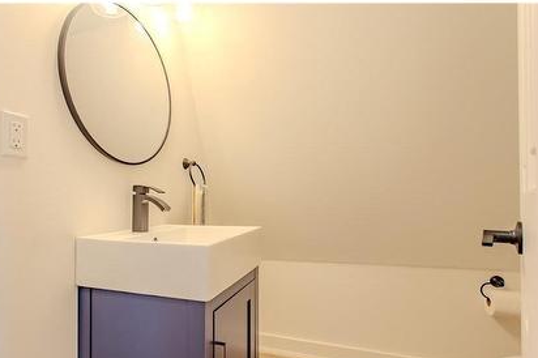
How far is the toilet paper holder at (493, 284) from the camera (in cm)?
187.2
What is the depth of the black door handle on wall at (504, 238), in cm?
74.1
